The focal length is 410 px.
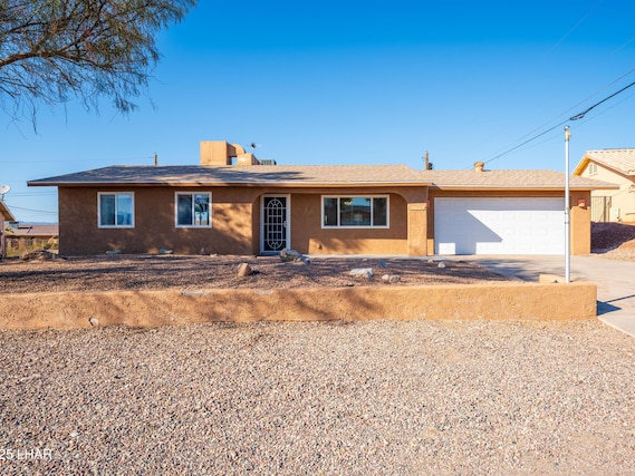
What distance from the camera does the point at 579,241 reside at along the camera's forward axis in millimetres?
15076

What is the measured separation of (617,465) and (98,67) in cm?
903

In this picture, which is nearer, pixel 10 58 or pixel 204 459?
pixel 204 459

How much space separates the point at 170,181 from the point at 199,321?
10.0 m

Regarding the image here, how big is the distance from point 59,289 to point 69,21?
14.5 feet

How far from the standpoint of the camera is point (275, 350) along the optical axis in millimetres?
4464

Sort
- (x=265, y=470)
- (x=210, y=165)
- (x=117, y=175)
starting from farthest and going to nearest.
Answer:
1. (x=210, y=165)
2. (x=117, y=175)
3. (x=265, y=470)

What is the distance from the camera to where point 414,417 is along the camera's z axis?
10.0ft

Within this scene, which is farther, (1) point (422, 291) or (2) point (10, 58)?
(2) point (10, 58)

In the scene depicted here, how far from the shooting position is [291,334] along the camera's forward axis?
16.3 feet

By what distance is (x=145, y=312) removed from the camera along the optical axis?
208 inches

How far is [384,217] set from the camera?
597 inches

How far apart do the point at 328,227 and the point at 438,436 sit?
41.0 feet

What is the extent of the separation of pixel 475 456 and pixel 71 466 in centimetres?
247

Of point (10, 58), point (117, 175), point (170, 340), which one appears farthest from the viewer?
point (117, 175)

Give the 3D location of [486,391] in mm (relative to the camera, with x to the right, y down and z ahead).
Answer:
(1437, 1313, 3472)

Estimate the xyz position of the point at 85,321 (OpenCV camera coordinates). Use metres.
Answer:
(-2.89, 1.04, 5.23)

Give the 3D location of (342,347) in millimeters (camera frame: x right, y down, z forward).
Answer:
(273, 1211, 4557)

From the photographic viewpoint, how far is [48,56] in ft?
23.5

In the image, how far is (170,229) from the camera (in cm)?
1461

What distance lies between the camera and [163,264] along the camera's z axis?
10.0 metres

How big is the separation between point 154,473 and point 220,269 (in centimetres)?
674

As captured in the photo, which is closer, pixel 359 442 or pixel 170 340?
pixel 359 442
